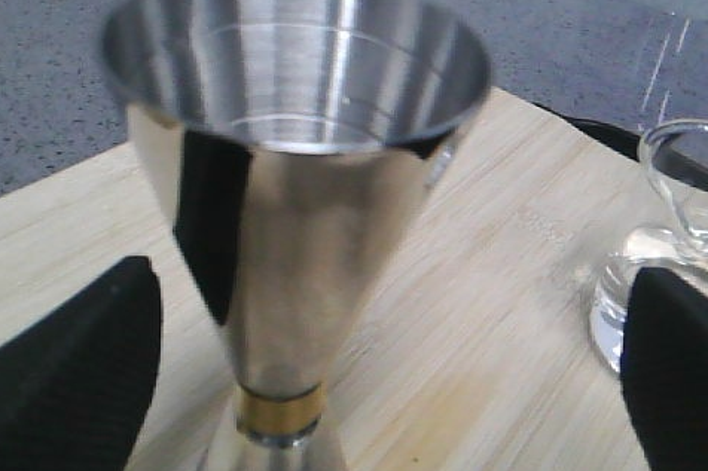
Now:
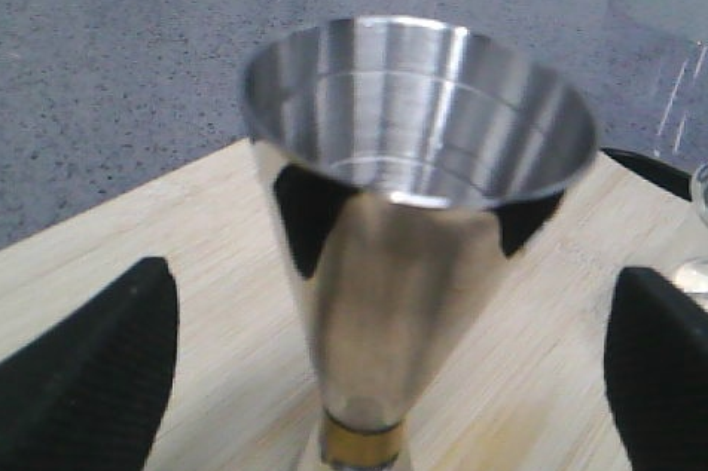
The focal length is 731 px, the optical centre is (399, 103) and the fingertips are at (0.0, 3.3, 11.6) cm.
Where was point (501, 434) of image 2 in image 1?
[449, 403]
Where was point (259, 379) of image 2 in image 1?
[199, 353]
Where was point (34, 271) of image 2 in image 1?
out of view
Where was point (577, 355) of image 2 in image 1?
[531, 323]
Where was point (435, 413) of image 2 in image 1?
[379, 385]
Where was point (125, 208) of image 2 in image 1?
[68, 182]
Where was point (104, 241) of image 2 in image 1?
[45, 215]
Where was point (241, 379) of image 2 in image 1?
[181, 353]
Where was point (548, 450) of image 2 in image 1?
[497, 417]
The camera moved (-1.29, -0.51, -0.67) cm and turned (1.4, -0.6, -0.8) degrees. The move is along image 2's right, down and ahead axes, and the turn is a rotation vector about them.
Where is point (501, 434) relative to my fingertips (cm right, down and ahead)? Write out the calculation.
Same point in image 1: (449, 403)
Lens distortion: small
Without the rotation = (449, 403) rotated by (-1.4, 0.6, 0.8) degrees = (453, 425)
Disparity in x = 453 − 501 = -48 px
Pixels from centre = 453 − 399 = 54 px
Depth = (focal length × move right − pixels from centre × move ahead) / disparity = (731 × (-1.29) − 54 × (-0.67)) / (-48) = (-942.99 − (-36.18)) / (-48) = -906.81 / (-48) = 18.9 cm
Right of the camera = (x − centre x) × depth / focal length = (501 − 399) × 18.9 / 731 = 2.6 cm
Down from the camera = (y − centre y) × depth / focal length = (434 − 103) × 18.9 / 731 = 8.6 cm
Offset = (right, down, depth) − fingertips = (2.6, 8.6, 18.9) − (0.0, 3.3, 11.6) = (2.6, 5.3, 7.3) cm
Would the fingertips close on that exact spot? no
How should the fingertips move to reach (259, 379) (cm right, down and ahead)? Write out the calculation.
Same point in image 1: (199, 353)
Lens distortion: small
Without the rotation = (199, 353) rotated by (-1.4, 0.6, 0.8) degrees = (202, 370)
Disparity in x = 202 − 259 = -57 px
Pixels from centre = 202 − 399 = -197 px
Depth = (focal length × move right − pixels from centre × move ahead) / disparity = (731 × (-1.29) − (-197) × (-0.67)) / (-57) = (-942.99 − 131.99) / (-57) = -1074.98 / (-57) = 18.9 cm
Right of the camera = (x − centre x) × depth / focal length = (259 − 399) × 18.9 / 731 = -3.6 cm
Down from the camera = (y − centre y) × depth / focal length = (379 − 103) × 18.9 / 731 = 7.1 cm
Offset = (right, down, depth) − fingertips = (-3.6, 7.1, 18.9) − (0.0, 3.3, 11.6) = (-3.6, 3.8, 7.3) cm
Would the fingertips close on that exact spot? no
